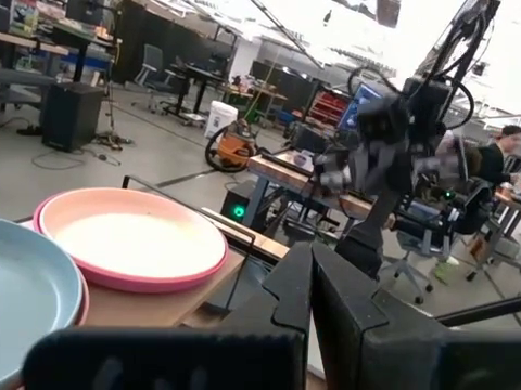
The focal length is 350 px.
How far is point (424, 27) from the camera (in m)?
4.569
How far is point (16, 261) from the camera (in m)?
0.261
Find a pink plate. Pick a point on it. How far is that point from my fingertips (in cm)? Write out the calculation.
Where the fingertips would meet: pixel (313, 259), depth ≈ 11.0 cm
Pink plate: pixel (144, 247), depth ≈ 38.1 cm
Forward = object depth - fingertip depth = 38.1 - 11.0 = 27.1 cm
Right of the fingertips ≈ -15.8 cm
Down from the fingertips ≈ 3.5 cm
Straight-line distance = √(forward² + right² + down²) = √(27.1² + (-15.8)² + 3.5²) = 31.6 cm
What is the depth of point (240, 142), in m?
4.395
